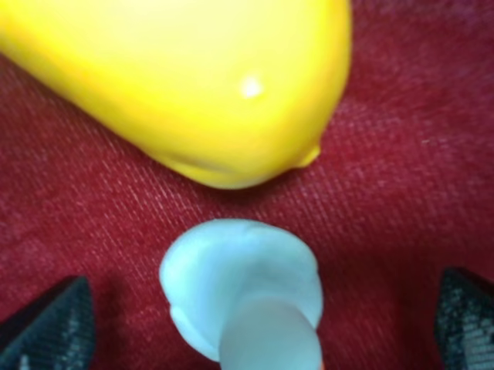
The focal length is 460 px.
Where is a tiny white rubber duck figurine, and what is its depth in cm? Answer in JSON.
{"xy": [239, 279], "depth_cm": 12.8}
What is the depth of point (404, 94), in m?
0.132
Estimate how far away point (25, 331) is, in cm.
8.7
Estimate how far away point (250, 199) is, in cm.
14.2
